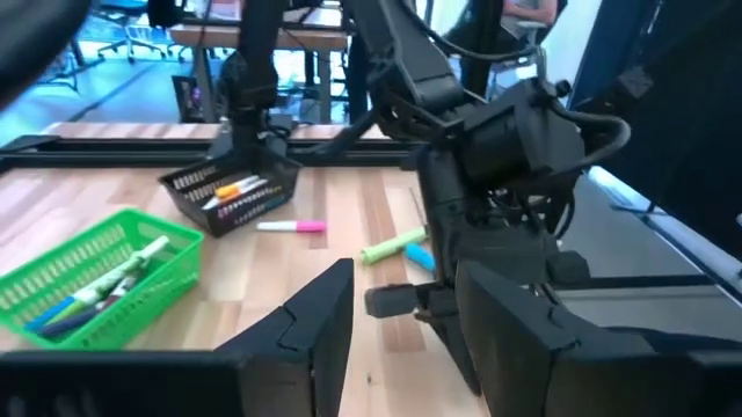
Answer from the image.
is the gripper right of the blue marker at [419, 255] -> no
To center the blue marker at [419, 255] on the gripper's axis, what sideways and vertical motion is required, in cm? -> right: 4.2 centimeters, down: 14.2 centimeters
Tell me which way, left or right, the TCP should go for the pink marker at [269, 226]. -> left
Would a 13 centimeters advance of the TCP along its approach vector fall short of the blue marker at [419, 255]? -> yes
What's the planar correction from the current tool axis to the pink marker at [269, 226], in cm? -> left: 14.6 centimeters, down: 12.7 centimeters
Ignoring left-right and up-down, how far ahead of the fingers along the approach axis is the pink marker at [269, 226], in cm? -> 35.3 centimeters
